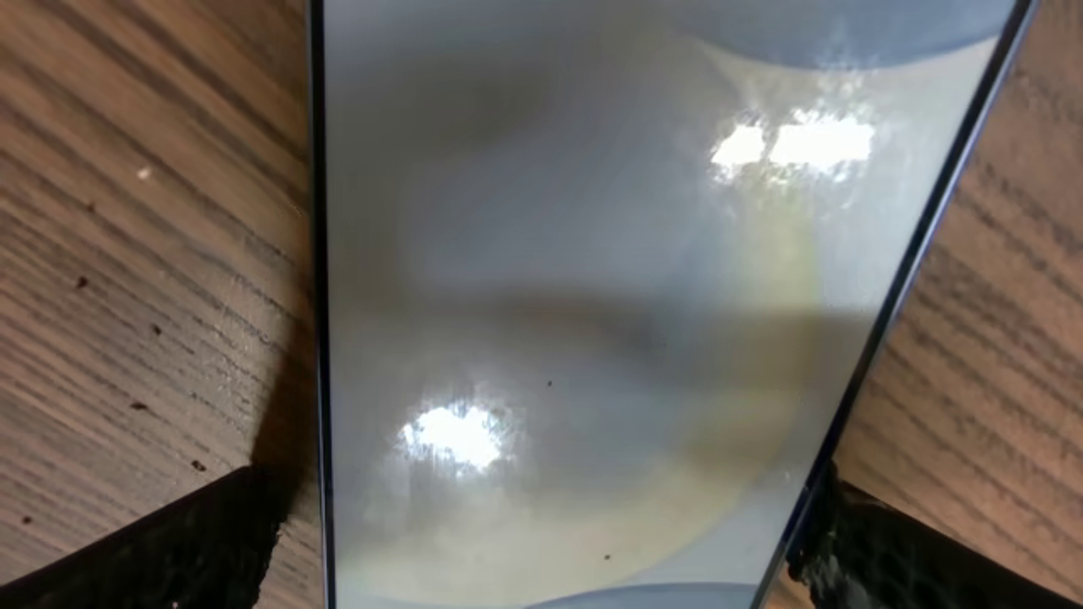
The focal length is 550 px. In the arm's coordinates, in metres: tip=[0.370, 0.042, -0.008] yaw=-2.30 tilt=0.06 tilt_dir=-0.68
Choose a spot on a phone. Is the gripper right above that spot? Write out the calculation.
Phone: at (633, 180)
Going straight down, the gripper lands at: (537, 499)
Gap right in the picture ≈ 0.012 m
Gap up in the picture ≈ 0.055 m
Picture right, in the arm's axes = (cos(yaw), sin(yaw)) = (cos(-2.30), sin(-2.30)) = (-0.666, -0.746)
Picture up, in the arm's axes = (-sin(yaw), cos(yaw)) = (0.746, -0.666)
Move = gap right · picture right + gap up · picture up = 0.012 · (-0.666, -0.746) + 0.055 · (0.746, -0.666) = (0.033, -0.046) m
Goal = tip + move = (0.370, 0.042) + (0.033, -0.046) = (0.403, -0.004) m
Distance to move = √(0.033² + (-0.046)²) = 0.057 m
Lined up (within 0.02 m)? 0.057 ≥ 0.02, so no
